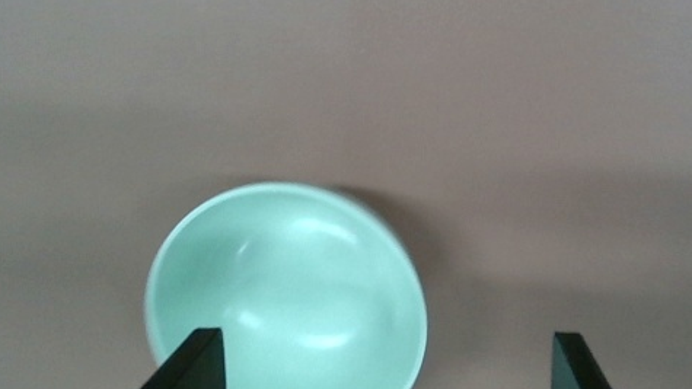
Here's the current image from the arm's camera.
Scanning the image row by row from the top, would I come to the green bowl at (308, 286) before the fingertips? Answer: Yes.
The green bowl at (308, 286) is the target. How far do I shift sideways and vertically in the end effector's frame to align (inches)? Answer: 2.2 inches left, 1.6 inches down.
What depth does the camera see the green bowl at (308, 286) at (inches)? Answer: 12.4 inches.
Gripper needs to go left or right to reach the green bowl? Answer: Left.
